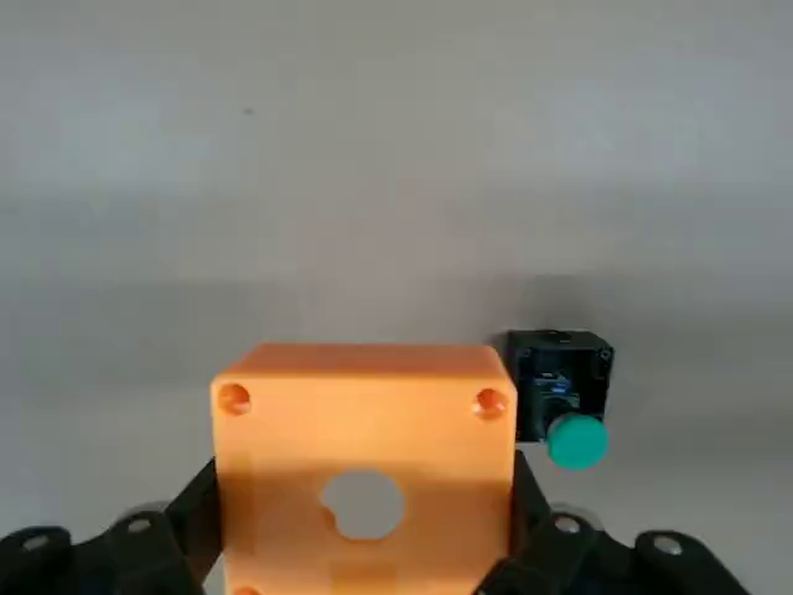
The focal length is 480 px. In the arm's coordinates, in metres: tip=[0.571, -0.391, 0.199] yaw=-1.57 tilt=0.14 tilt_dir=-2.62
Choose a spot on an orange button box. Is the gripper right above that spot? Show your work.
Orange button box: pixel (364, 428)
Where the gripper would land: (373, 460)
Error right in the picture ≈ -0.001 m
Error up in the picture ≈ 0.028 m
Picture right, in the arm's axes = (cos(yaw), sin(yaw)) = (cos(-1.57), sin(-1.57)) = (0.001, -1.000)
Picture up, in the arm's axes = (-sin(yaw), cos(yaw)) = (1.000, 0.001)
Move = error right · picture right + error up · picture up = -0.001 · (0.001, -1.000) + 0.028 · (1.000, 0.001) = (0.028, 0.001) m
New position = tip + move = (0.571, -0.391) + (0.028, 0.001) = (0.599, -0.390) m
Length of the move = √(0.028² + 0.001²) = 0.028 m
Lined up (within 0.02 m)? 0.028 ≥ 0.02, so no
